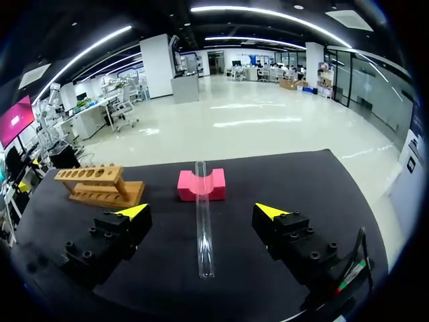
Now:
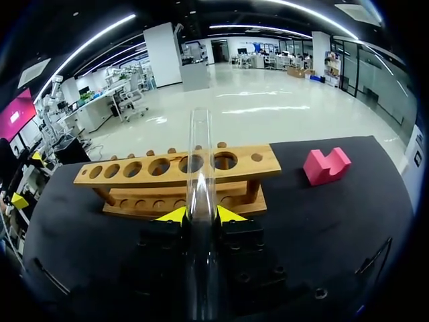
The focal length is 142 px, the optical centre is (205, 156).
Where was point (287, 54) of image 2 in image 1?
[282, 66]
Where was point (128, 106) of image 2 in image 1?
[119, 117]
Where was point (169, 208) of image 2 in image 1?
[95, 198]
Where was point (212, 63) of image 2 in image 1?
[208, 75]
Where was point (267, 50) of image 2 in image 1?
[262, 62]
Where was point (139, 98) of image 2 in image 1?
[130, 109]
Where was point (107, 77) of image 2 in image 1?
[103, 86]
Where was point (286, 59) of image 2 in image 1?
[279, 71]
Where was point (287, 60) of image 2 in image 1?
[280, 72]
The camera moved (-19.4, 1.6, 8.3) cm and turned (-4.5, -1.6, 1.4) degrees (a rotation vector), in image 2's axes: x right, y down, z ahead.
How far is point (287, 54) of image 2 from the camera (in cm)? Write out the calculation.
Same point in image 1: (282, 66)
Lens distortion: too large to triangulate
Depth by eye ≈ 425.0 cm
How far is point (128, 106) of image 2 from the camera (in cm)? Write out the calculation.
Same point in image 1: (119, 117)
Lens distortion: too large to triangulate
Depth by eye ≈ 289.5 cm
